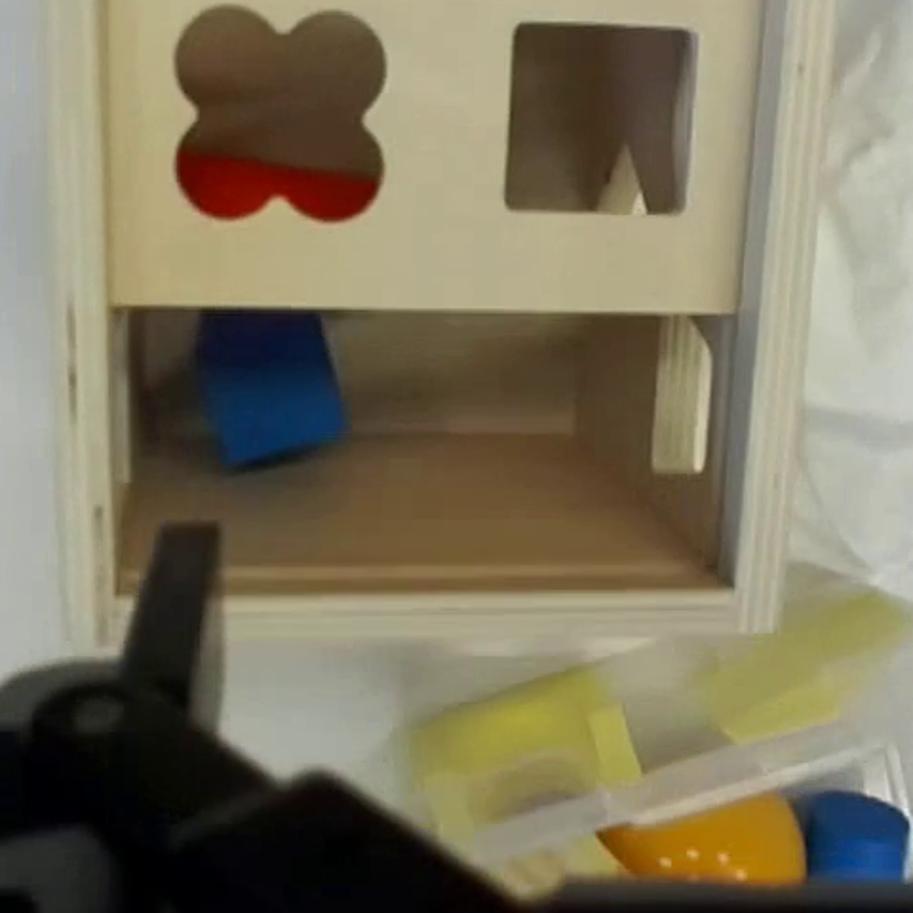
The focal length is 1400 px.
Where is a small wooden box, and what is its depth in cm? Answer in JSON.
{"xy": [544, 63], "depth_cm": 27.0}
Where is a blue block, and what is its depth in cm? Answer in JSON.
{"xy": [267, 377], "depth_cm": 31.9}
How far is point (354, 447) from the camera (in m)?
0.372
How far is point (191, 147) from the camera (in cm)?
26.9
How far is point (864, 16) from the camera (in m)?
0.385
